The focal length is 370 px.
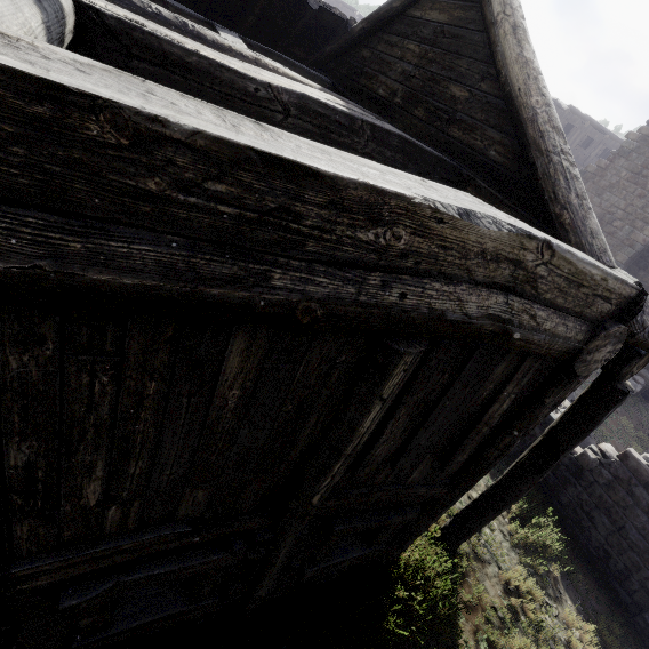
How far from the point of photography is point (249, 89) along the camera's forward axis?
3.05 meters

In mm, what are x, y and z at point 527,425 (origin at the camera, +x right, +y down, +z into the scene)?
(2192, 1080, 4034)

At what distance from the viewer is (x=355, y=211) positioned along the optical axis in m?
1.63

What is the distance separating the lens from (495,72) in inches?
172

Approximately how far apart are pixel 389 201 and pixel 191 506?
2.66 metres

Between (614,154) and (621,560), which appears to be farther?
(614,154)

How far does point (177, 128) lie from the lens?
1180 millimetres

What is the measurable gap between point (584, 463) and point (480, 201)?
10.6m

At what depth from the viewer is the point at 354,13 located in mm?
48333

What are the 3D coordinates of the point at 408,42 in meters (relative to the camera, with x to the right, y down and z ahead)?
(1.37, -4.62, 5.78)

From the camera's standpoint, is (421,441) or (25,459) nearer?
(25,459)

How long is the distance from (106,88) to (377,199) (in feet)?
3.52

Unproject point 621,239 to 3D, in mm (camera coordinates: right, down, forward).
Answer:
(15623, -4550, 19247)

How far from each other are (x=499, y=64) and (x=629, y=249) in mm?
20215

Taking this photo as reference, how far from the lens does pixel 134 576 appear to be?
123 inches

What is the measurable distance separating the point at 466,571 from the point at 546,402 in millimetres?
5604

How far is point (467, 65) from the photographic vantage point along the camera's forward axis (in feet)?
15.5

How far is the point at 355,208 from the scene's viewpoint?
63.6 inches

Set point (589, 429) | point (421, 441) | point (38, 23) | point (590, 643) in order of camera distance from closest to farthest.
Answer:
point (38, 23) < point (421, 441) < point (589, 429) < point (590, 643)

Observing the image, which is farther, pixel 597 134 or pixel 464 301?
pixel 597 134

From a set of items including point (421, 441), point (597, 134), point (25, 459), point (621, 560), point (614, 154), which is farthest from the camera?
point (597, 134)

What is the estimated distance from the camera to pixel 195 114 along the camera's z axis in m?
1.29

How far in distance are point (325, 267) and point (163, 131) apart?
0.87m
